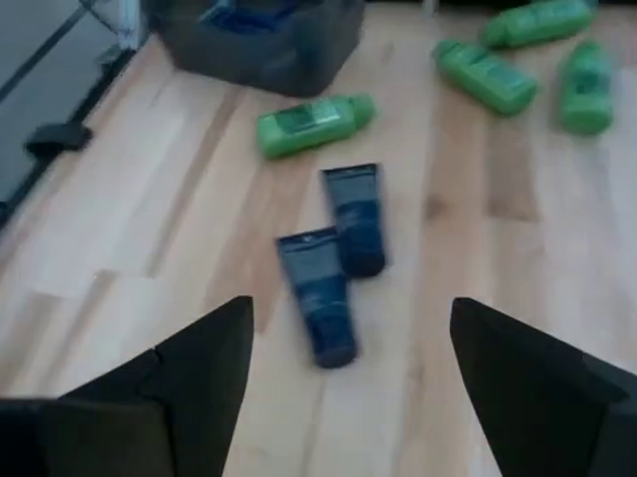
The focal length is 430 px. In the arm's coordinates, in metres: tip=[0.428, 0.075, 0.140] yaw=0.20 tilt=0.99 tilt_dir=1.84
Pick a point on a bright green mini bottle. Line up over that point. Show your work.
Bright green mini bottle: pixel (321, 121)
Going straight down, the gripper lands at: (358, 440)
Gap right in the image ≈ -0.016 m
Gap up in the image ≈ 0.235 m
Image right, in the arm's axes = (cos(yaw), sin(yaw)) = (cos(0.20), sin(0.20)) = (0.980, 0.199)
Image up, in the arm's axes = (-sin(yaw), cos(yaw)) = (-0.199, 0.980)
Move = gap right * image right + gap up * image up = -0.016 * (0.980, 0.199) + 0.235 * (-0.199, 0.980) = (-0.062, 0.227) m
New position = tip + move = (0.428, 0.075) + (-0.062, 0.227) = (0.366, 0.302) m
Length of the move = sqrt((-0.062)^2 + 0.227^2) = 0.235 m
Lined up before moving (within 0.02 m)? 0.235 >= 0.02, so no
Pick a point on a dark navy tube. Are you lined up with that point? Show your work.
Dark navy tube: pixel (307, 249)
Going straight down, the gripper lands at: (358, 440)
Gap right in the image ≈ -0.028 m
Gap up in the image ≈ 0.120 m
Image right, in the arm's axes = (cos(yaw), sin(yaw)) = (cos(0.20), sin(0.20)) = (0.980, 0.199)
Image up, in the arm's axes = (-sin(yaw), cos(yaw)) = (-0.199, 0.980)
Move = gap right * image right + gap up * image up = -0.028 * (0.980, 0.199) + 0.120 * (-0.199, 0.980) = (-0.051, 0.112) m
New position = tip + move = (0.428, 0.075) + (-0.051, 0.112) = (0.377, 0.187) m
Length of the move = sqrt((-0.051)^2 + 0.112^2) = 0.123 m
Lined up (within 0.02 m)? 0.123 >= 0.02, so no
